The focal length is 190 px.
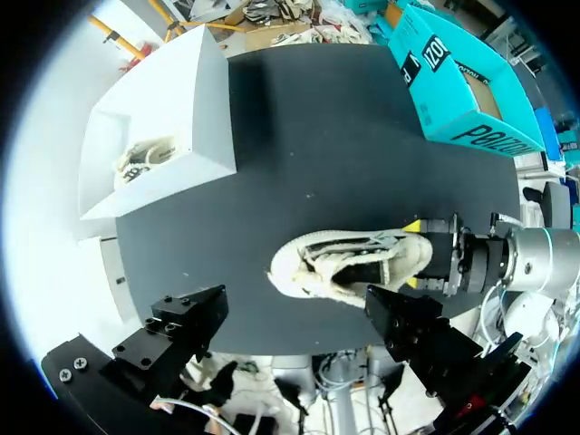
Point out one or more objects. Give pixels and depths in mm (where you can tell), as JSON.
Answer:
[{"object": "shoe", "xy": [349, 265]}, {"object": "white shoebox", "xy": [195, 119], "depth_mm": 182}]

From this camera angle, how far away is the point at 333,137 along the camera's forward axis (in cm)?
30.4

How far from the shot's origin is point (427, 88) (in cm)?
22.2

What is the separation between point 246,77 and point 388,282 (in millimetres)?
456

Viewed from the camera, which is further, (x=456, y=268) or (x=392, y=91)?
(x=392, y=91)

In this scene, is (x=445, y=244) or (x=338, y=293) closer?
(x=338, y=293)

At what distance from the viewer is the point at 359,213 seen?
1.016 feet

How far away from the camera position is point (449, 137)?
0.816 ft

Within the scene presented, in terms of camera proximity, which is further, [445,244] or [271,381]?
[271,381]

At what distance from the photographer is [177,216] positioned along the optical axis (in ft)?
1.090

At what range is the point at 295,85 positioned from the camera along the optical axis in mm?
301

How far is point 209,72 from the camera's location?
0.701 feet

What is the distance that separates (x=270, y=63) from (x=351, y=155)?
0.266 meters

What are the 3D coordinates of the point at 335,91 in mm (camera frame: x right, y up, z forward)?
(77, 251, 296)

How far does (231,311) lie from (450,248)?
467 mm

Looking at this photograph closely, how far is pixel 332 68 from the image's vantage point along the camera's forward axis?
292 mm

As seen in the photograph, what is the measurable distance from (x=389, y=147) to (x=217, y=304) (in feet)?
1.137

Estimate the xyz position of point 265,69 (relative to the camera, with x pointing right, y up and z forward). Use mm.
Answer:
(-63, 320, 301)
